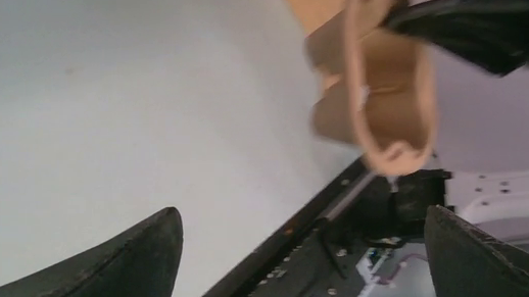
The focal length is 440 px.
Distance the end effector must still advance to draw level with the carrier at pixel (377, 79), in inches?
5.4 inches.
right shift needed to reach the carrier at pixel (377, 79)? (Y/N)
Y
